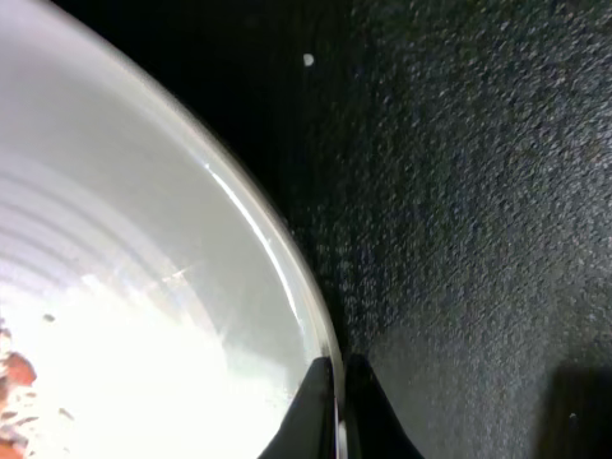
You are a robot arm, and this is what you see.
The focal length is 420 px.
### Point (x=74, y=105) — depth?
3.3 inches.

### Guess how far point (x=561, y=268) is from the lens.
3.2 inches.

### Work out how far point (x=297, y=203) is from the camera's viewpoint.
3.4 inches.

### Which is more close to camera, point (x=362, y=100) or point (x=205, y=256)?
Point (x=362, y=100).

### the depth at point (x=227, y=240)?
3.6 inches.

